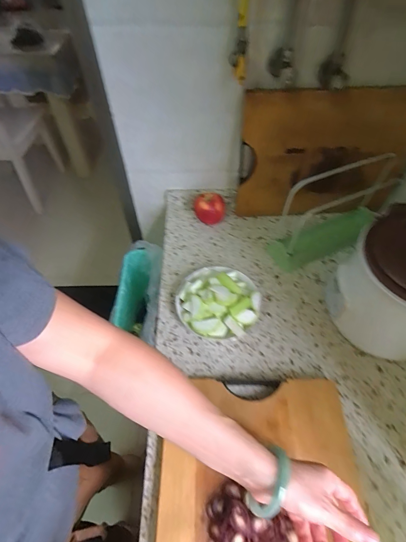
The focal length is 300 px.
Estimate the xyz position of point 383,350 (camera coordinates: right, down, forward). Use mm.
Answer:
(321, 141, 533)

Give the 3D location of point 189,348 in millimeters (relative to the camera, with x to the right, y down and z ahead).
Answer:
(-26, 151, 589)

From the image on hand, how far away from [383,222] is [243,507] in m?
0.479

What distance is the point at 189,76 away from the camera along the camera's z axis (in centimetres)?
60.4

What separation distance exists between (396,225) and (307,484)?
0.403 m

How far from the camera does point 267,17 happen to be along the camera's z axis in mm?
539

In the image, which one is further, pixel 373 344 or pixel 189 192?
pixel 189 192

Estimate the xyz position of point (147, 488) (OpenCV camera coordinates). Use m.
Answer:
(-0.083, 0.327, 0.459)

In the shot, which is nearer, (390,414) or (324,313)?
(390,414)

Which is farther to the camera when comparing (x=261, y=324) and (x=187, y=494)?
(x=261, y=324)

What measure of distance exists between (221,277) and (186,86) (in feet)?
1.307

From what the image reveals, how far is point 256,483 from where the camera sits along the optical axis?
0.304m

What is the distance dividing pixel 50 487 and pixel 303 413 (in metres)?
0.362

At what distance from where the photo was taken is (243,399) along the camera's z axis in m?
0.512

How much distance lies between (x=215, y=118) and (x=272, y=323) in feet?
1.485

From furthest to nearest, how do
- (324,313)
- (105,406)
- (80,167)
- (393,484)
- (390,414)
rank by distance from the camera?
(80,167)
(105,406)
(324,313)
(390,414)
(393,484)

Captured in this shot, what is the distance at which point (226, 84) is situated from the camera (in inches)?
22.64

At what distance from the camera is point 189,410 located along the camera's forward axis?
322 mm

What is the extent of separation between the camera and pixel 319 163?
688mm

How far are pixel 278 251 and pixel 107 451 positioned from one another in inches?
21.43

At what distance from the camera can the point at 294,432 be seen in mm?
479

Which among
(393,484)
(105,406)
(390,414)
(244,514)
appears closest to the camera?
(244,514)

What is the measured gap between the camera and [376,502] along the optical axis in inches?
17.35
